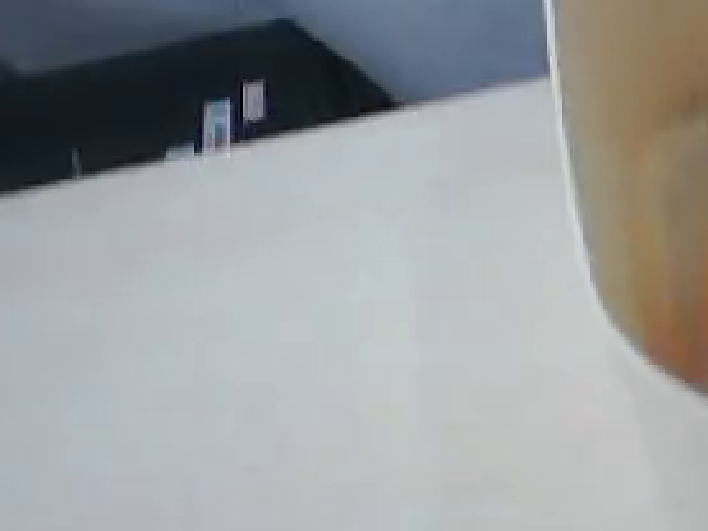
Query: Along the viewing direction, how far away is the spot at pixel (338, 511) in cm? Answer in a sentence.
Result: It's about 39.5 centimetres away.
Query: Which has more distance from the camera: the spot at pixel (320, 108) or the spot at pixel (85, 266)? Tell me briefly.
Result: Farther: the spot at pixel (320, 108)
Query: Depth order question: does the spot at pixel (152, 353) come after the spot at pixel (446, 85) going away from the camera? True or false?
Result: False
